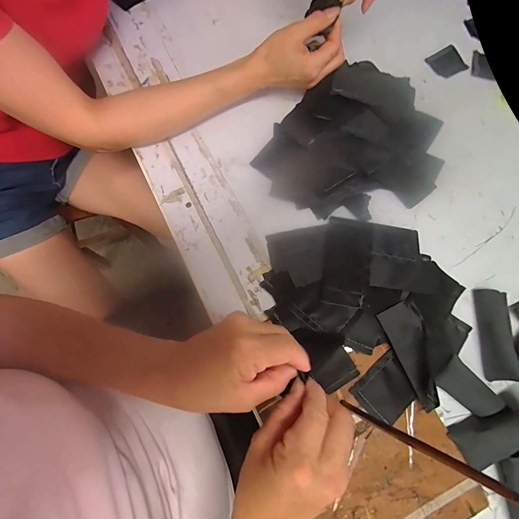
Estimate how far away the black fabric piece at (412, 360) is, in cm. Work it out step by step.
Edge pixels: (389, 307), (439, 405)
Physical size ≈ 12.4 cm
Size in pixels = √((439 − 389)² + (405 − 307)²) = 110 px
Focal length ≈ 300 px
Depth = focal length × physical size / size in pixels = 300 × 12.4 / 110 = 33.8 cm
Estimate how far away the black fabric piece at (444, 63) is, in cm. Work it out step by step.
Edge pixels: (432, 70), (460, 54)
Physical size ≈ 5.0 cm
Size in pixels = √((460 − 432)² + (70 − 54)²) = 32 px
Depth = focal length × physical size / size in pixels = 300 × 5.0 / 32 = 46.9 cm
